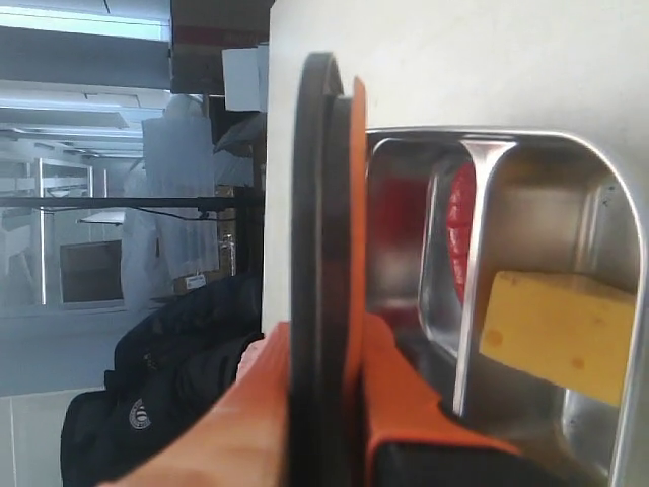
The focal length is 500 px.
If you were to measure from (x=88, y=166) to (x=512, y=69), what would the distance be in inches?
169.06

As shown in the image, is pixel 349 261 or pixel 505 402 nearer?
pixel 349 261

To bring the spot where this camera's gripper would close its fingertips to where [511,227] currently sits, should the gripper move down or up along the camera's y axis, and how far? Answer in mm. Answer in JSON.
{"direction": "up", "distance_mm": 32}

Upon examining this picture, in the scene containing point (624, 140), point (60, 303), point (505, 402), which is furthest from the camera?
point (60, 303)

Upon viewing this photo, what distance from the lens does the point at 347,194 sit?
0.263 ft

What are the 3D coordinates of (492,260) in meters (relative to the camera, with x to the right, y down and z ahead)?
(0.071, 0.016, 0.210)

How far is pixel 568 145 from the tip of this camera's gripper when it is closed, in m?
0.11

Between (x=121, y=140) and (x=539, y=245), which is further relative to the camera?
(x=121, y=140)

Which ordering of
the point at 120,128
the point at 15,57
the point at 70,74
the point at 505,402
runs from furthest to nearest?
the point at 120,128 > the point at 70,74 > the point at 15,57 > the point at 505,402

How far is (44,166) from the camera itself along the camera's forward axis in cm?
400.7

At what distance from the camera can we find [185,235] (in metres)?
1.85

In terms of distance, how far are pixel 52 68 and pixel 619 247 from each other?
3.11m

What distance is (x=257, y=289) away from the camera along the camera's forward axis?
116.5 cm

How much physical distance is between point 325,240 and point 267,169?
0.81 m

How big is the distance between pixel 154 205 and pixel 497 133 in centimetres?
145.9

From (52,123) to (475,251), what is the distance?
4.42 metres

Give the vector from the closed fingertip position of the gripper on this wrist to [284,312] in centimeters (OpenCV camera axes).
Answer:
(-5.9, 9.9, 61.8)

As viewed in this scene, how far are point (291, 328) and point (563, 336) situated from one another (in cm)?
12.8

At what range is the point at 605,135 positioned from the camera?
20.5cm

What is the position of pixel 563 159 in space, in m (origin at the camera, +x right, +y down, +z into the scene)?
(0.089, -0.023, 0.186)

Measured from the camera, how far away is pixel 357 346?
0.08 meters

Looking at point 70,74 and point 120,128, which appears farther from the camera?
point 120,128

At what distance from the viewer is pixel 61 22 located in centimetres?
204.4

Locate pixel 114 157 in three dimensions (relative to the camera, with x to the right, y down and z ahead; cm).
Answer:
(-168.4, -52.6, 405.4)

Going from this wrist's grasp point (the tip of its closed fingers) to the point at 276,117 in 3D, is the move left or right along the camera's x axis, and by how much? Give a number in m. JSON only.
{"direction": "left", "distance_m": 0.078}

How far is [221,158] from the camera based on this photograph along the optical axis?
1.98m

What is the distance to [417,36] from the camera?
1.191 ft
